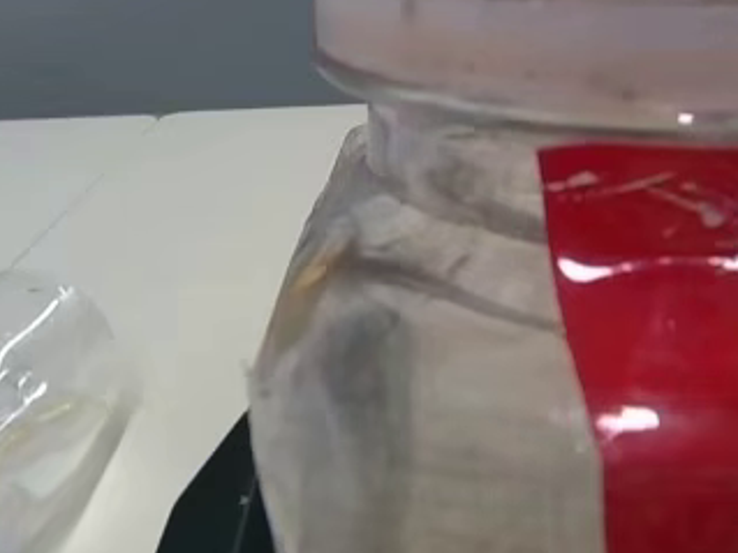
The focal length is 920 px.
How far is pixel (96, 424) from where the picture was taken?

32.4 cm

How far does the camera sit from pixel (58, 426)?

30.5 cm

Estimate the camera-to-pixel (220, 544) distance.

6.8 cm

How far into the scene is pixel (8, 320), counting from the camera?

29.9 cm

